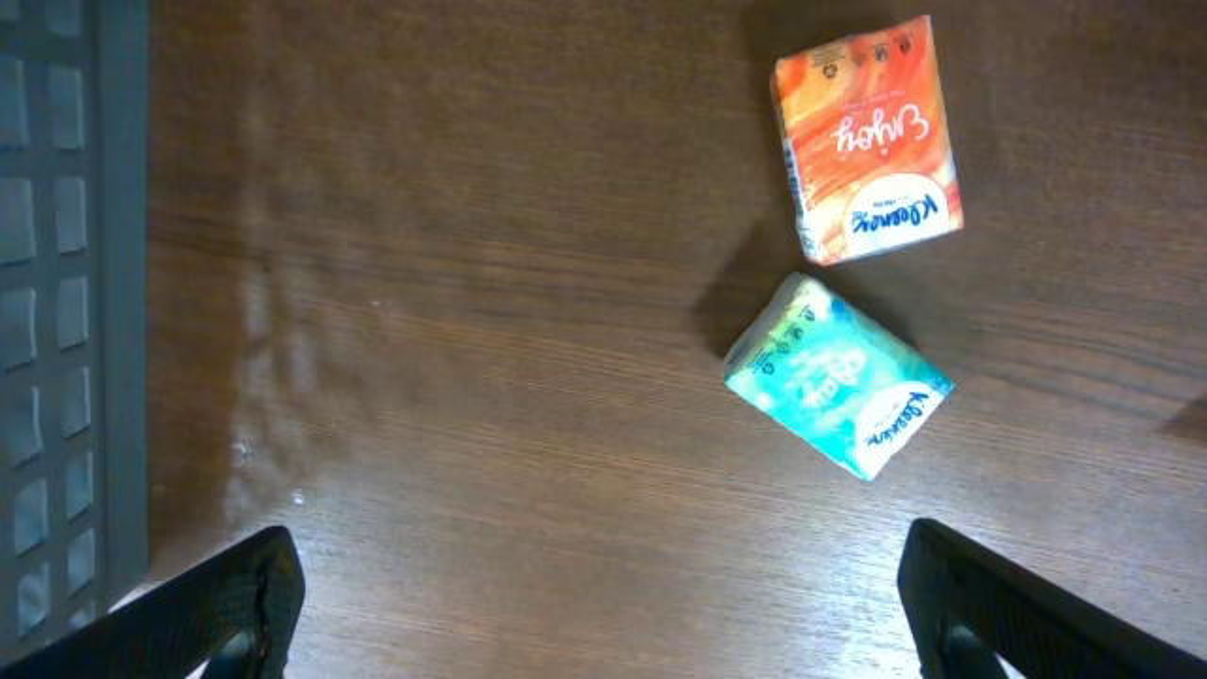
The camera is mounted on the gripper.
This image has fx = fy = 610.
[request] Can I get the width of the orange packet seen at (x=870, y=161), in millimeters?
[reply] approximately 54 mm
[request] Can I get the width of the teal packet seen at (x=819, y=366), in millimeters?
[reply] approximately 52 mm
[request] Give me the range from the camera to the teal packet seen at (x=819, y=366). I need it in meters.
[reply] approximately 0.235 m
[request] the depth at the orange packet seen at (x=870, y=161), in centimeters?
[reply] approximately 21.5 cm
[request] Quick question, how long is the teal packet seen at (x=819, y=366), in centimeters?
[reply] approximately 7.5 cm
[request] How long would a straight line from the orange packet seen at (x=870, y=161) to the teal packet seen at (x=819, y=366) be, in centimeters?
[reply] approximately 7.7 cm
